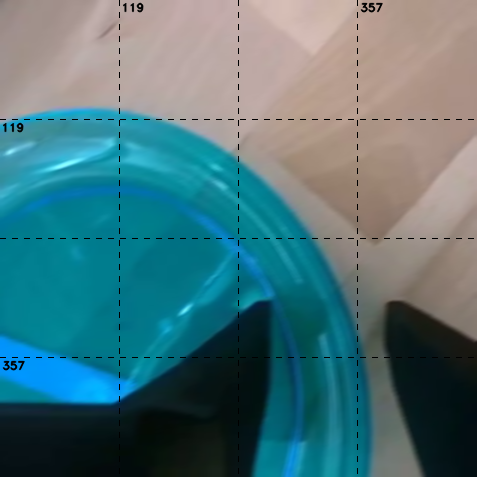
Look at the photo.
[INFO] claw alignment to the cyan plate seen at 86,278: Left by 0.07 m, up by 0.00 m.
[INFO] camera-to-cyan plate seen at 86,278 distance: 0.13 m.
